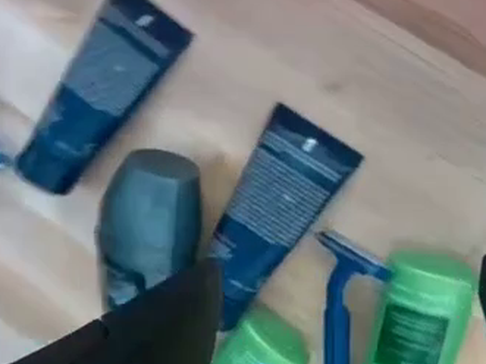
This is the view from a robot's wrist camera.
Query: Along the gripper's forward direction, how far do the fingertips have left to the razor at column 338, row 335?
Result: ~8.0 centimeters
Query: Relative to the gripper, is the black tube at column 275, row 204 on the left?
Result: yes
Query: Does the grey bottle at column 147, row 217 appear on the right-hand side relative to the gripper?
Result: no
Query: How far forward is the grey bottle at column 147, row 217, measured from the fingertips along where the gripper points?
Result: ~8.8 centimeters
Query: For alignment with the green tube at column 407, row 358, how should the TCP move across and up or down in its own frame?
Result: right 2.7 centimeters, down 7.4 centimeters
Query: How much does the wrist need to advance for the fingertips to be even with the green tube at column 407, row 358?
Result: ~6.5 centimeters
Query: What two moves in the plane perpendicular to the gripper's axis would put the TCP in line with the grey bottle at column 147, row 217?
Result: left 8.1 centimeters, down 2.1 centimeters
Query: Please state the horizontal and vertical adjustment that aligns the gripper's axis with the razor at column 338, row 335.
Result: left 0.1 centimeters, down 7.2 centimeters
